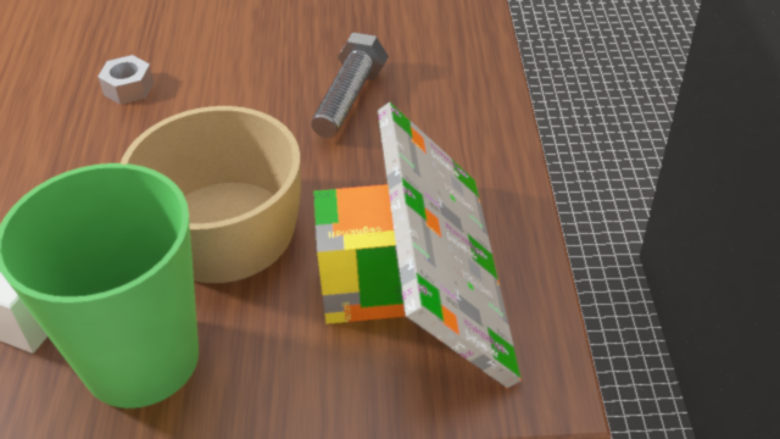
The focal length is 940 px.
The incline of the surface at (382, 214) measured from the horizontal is 0 degrees.
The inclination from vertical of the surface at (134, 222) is 7 degrees.
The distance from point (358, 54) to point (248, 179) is 5 inches.
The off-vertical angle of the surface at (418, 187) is 37 degrees.
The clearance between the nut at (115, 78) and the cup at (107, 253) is 8 inches.
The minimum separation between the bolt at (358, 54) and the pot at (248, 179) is 2 inches.
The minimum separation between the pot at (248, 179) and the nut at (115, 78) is 4 inches.
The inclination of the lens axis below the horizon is 46 degrees.
